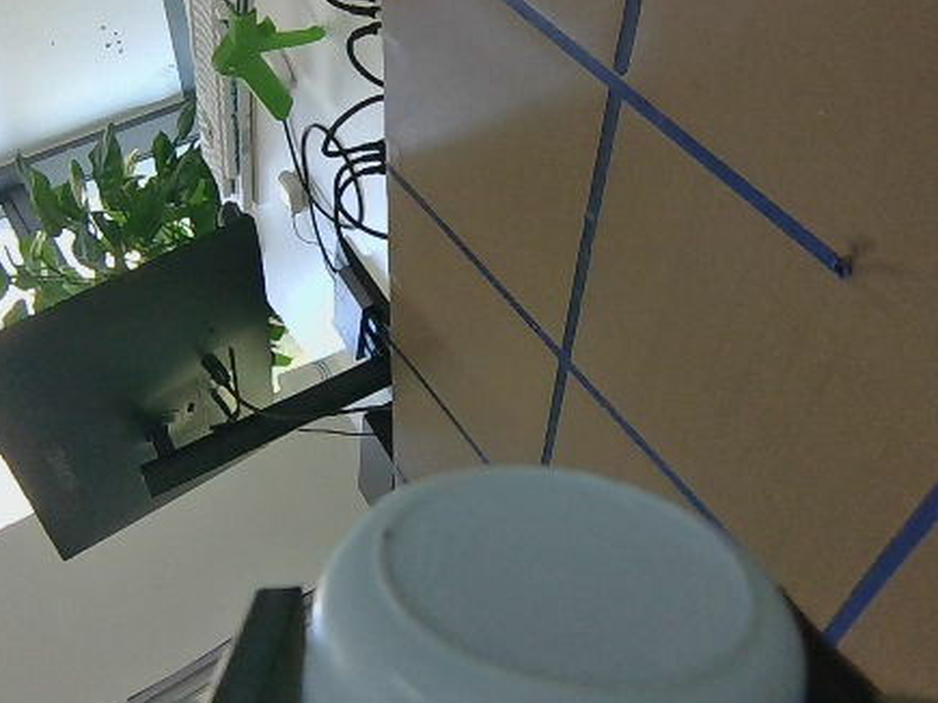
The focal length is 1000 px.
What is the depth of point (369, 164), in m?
0.941
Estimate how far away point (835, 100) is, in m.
0.408
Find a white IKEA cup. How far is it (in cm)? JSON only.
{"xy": [527, 626], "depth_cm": 11.3}
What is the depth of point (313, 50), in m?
1.069
